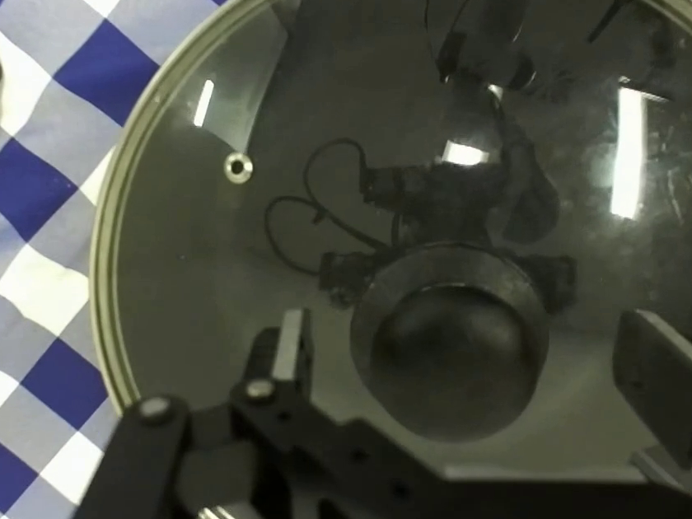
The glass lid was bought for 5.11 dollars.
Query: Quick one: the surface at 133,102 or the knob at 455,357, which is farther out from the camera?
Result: The surface at 133,102.
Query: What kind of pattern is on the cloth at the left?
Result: It has a checked pattern of blue, white and greyish squares.
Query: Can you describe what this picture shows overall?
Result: A round glass lid with a metal rim and a black knob fills most of the view, seen from above. It is over a blue and white cloth, and dark gripper parts show along the bottom and right. The glass reflects bright lights and some dark equipment with cables.
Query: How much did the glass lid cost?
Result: The glass lid cost 5.11 dollars.
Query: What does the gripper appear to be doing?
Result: It seems to be reaching for the black knob, perhaps to pick up or move what it's attached to.
